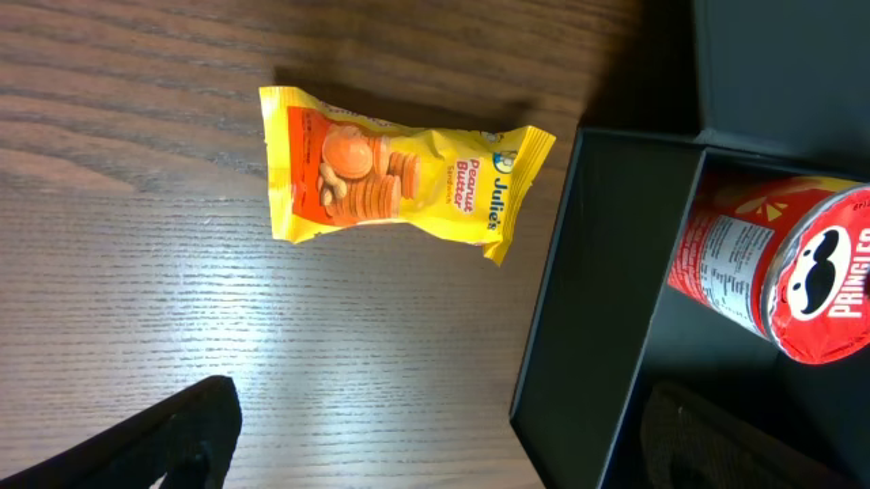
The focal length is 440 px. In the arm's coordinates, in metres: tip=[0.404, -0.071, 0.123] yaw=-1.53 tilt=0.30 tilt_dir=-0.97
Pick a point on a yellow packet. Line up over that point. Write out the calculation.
Yellow packet: at (363, 170)
Where the gripper would land: (366, 235)
Offset right in the picture ≈ -0.004 m
Offset up in the picture ≈ 0.036 m
Picture right, in the arm's axes = (cos(yaw), sin(yaw)) = (cos(-1.53), sin(-1.53)) = (0.041, -0.999)
Picture up, in the arm's axes = (-sin(yaw), cos(yaw)) = (0.999, 0.041)
Move = offset right * picture right + offset up * picture up = -0.004 * (0.041, -0.999) + 0.036 * (0.999, 0.041) = (0.036, 0.005) m
Goal = tip + move = (0.404, -0.071) + (0.036, 0.005) = (0.440, -0.066) m
Length of the move = sqrt(0.036^2 + 0.005^2) = 0.036 m
Already lined up (within 0.02 m)? 0.036 >= 0.02, so no
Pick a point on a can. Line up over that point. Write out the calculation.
Can: at (771, 260)
Where the gripper would land: (366, 235)
Offset right in the picture ≈ 0.136 m
Offset up in the picture ≈ 0.009 m, ignoring height (the point only appears below the landing spot because of the viewpoint)
Picture right, in the arm's axes = (cos(yaw), sin(yaw)) = (cos(-1.53), sin(-1.53)) = (0.041, -0.999)
Picture up, in the arm's axes = (-sin(yaw), cos(yaw)) = (0.999, 0.041)
Move = offset right * picture right + offset up * picture up = 0.136 * (0.041, -0.999) + 0.009 * (0.999, 0.041) = (0.015, -0.135) m
Goal = tip + move = (0.404, -0.071) + (0.015, -0.135) = (0.419, -0.206) m
Length of the move = sqrt(0.015^2 + (-0.135)^2) = 0.136 m
Already lined up (within 0.02 m)? 0.136 >= 0.02, so no
